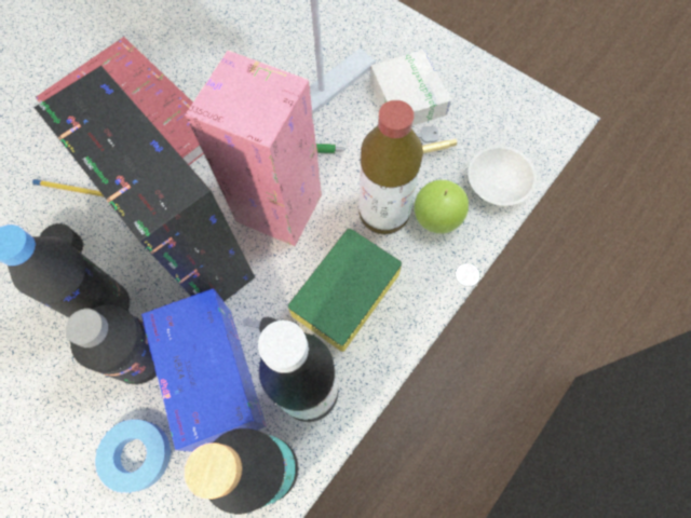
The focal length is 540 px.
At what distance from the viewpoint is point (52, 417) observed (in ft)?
1.808

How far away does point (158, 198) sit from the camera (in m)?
0.409

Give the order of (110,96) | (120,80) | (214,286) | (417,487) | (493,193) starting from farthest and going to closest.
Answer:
(417,487)
(120,80)
(493,193)
(214,286)
(110,96)

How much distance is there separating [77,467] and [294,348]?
13.24 inches

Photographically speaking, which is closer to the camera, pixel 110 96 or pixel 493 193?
pixel 110 96

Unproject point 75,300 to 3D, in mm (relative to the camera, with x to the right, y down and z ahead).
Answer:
(-247, 38, 496)

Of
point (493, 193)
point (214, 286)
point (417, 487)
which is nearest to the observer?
point (214, 286)

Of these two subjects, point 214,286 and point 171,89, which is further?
point 171,89

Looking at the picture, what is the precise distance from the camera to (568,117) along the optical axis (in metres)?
0.673

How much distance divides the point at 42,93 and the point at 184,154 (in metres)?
0.205

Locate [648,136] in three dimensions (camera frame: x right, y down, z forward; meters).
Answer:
(0.906, -0.367, 1.627)

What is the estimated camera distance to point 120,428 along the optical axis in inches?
20.78

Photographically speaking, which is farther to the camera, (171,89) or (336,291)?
(171,89)

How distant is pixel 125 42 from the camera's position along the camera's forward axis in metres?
0.697

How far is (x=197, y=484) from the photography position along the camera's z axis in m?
0.313

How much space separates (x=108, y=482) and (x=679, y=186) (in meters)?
1.642

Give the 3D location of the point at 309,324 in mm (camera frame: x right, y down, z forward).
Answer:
(-37, 66, 552)

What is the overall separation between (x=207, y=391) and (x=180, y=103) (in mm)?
366

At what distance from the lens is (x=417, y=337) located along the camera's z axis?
576 millimetres

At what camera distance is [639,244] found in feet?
4.930

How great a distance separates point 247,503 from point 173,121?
17.94 inches

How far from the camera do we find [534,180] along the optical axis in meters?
0.616

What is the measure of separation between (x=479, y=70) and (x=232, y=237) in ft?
1.346
